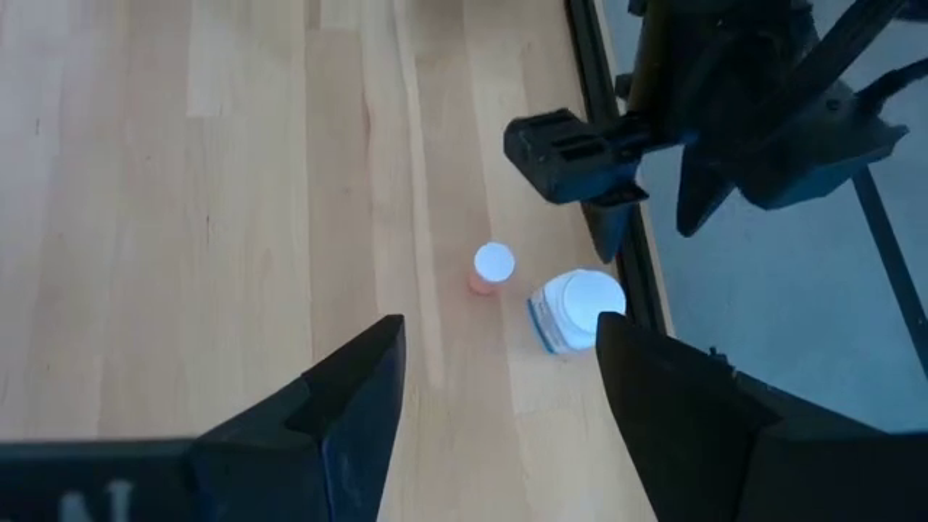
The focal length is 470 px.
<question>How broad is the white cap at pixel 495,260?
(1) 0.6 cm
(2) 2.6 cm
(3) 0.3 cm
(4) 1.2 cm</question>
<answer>(2) 2.6 cm</answer>
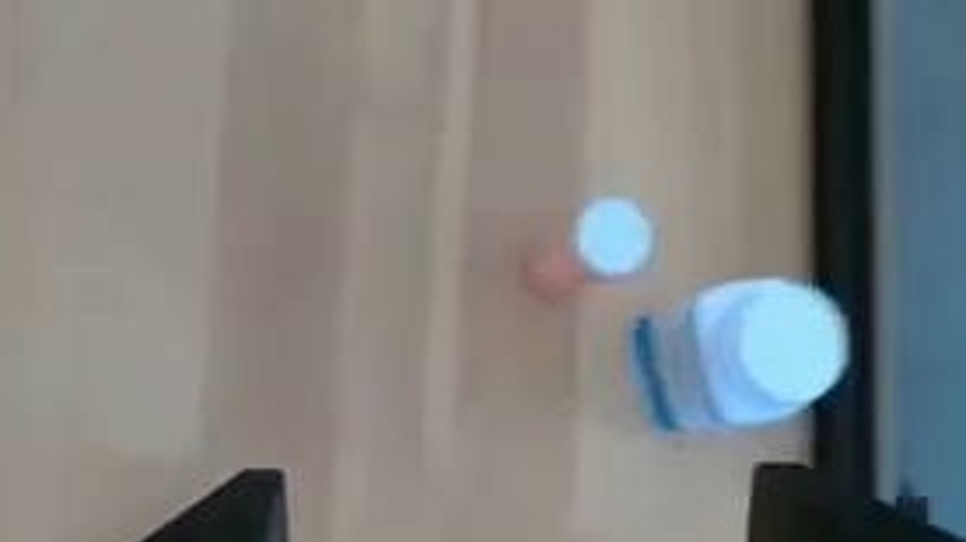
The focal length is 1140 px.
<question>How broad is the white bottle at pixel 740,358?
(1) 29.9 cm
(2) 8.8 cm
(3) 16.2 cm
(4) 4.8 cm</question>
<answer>(4) 4.8 cm</answer>
